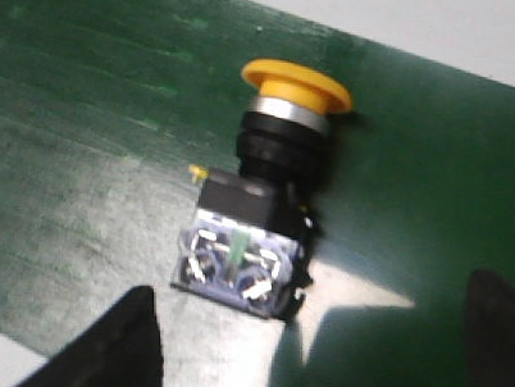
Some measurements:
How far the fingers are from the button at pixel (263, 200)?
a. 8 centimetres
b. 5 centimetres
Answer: a.
